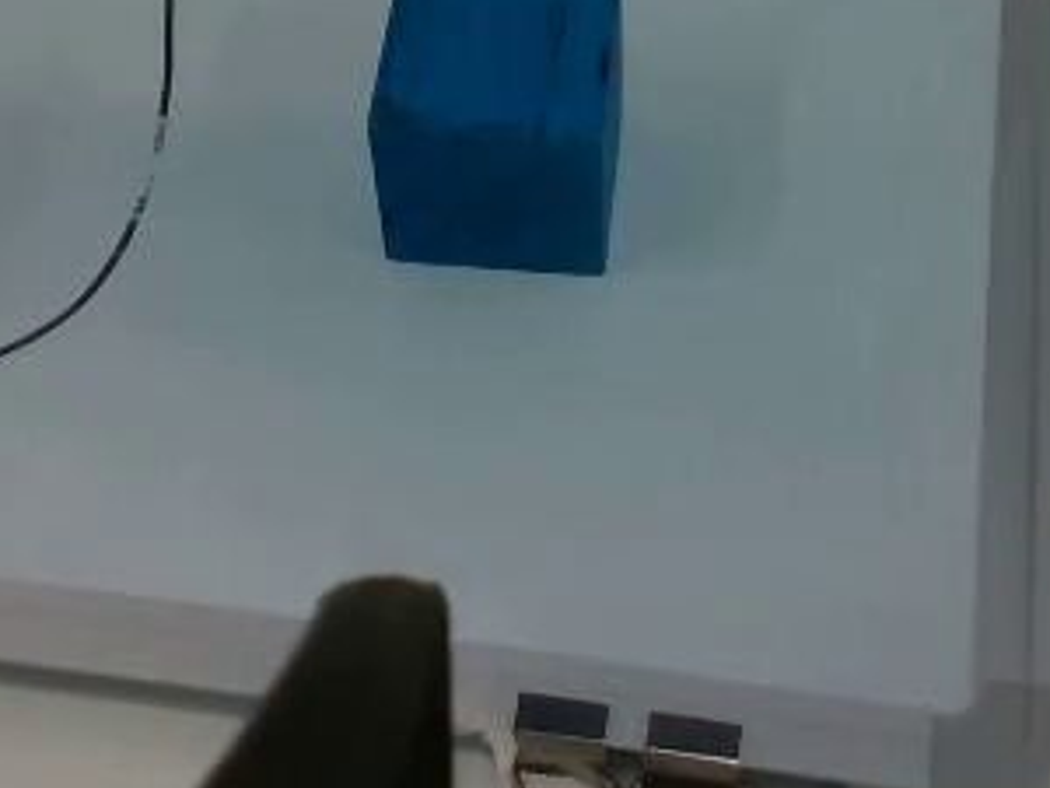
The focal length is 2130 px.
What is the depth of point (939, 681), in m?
0.404
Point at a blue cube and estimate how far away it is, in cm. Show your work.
Position in the image: (495, 110)
Edges: (372, 106), (621, 121)
Size in the image = √((621 - 372)² + (121 - 106)²) = 249 px
True size ≈ 5.1 cm
Distance from the camera = focal length · true size / size in the image = 2130 · 5.1 / 249 = 43.6 cm
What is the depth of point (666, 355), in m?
0.453
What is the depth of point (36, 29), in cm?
52.0
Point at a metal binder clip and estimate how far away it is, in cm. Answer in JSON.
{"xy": [565, 730], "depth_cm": 39.4}
